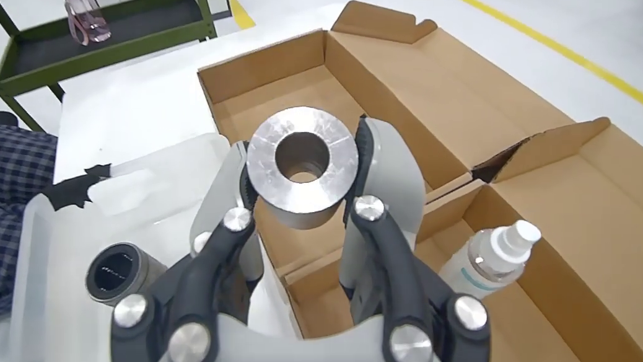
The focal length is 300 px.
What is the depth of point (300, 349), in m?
0.058
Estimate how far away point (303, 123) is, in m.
0.113
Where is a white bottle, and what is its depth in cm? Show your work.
Pixel: (493, 258)
Endpoints: (473, 236), (515, 279)
Size in the image = sqrt((515 - 473)^2 + (279 - 236)^2) = 60 px
Actual size: about 4.1 cm
Depth = focal length * actual size / size in the image = 300 * 4.1 / 60 = 20.5 cm
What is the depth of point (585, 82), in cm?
137.6
